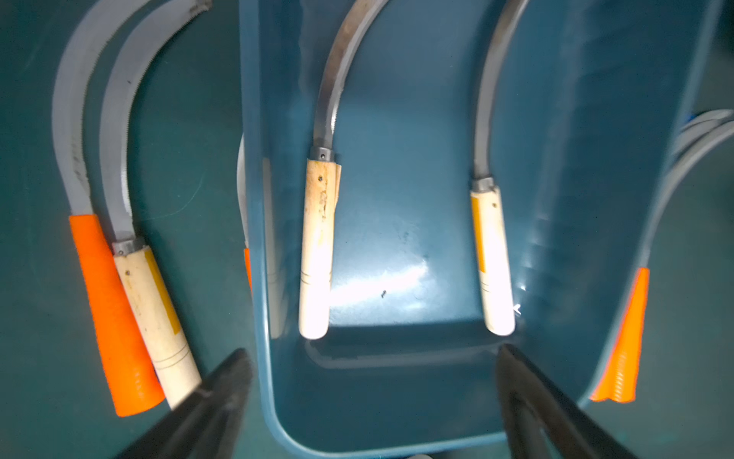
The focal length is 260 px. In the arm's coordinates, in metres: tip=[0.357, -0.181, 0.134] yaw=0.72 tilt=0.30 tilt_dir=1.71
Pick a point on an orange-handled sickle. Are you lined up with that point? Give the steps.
Orange-handled sickle: pixel (136, 391)
Where the gripper would land: (340, 257)
Gap right in the image ≈ -0.157 m
Gap up in the image ≈ -0.087 m
Image right, in the arm's axes = (cos(yaw), sin(yaw)) = (cos(0.72), sin(0.72)) = (0.752, 0.659)
Image up, in the arm's axes = (-sin(yaw), cos(yaw)) = (-0.659, 0.752)
Move = gap right * image right + gap up * image up = -0.157 * (0.752, 0.659) + (-0.087) * (-0.659, 0.752) = (-0.061, -0.169) m
Target = tip + move = (0.357, -0.181) + (-0.061, -0.169) = (0.296, -0.350) m
Length of the move = sqrt((-0.061)^2 + (-0.169)^2) = 0.180 m
Lined up (within 0.02 m)? 0.180 >= 0.02, so no
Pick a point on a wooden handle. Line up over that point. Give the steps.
Wooden handle: pixel (156, 318)
Where the gripper would land: (340, 257)
Gap right in the image ≈ -0.133 m
Gap up in the image ≈ -0.031 m
Image right, in the arm's axes = (cos(yaw), sin(yaw)) = (cos(0.72), sin(0.72)) = (0.752, 0.659)
Image up, in the arm's axes = (-sin(yaw), cos(yaw)) = (-0.659, 0.752)
Move = gap right * image right + gap up * image up = -0.133 * (0.752, 0.659) + (-0.031) * (-0.659, 0.752) = (-0.080, -0.111) m
Target = tip + move = (0.357, -0.181) + (-0.080, -0.111) = (0.277, -0.292) m
Length of the move = sqrt((-0.080)^2 + (-0.111)^2) = 0.137 m
Lined up already (within 0.02 m)? 0.137 >= 0.02, so no
